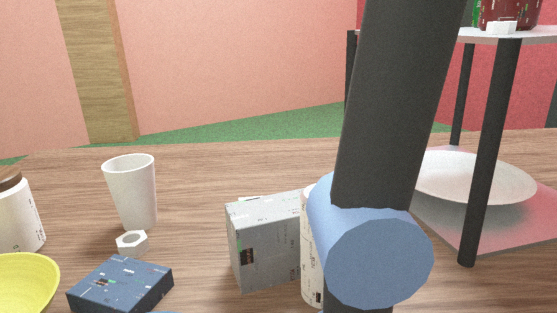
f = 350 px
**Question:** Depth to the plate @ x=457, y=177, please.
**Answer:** approx. 654 mm

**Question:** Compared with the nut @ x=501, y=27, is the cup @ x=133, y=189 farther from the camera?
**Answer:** yes

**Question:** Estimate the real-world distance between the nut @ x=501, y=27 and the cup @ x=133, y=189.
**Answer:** approx. 516 mm

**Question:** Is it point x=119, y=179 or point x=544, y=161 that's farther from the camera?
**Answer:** point x=544, y=161

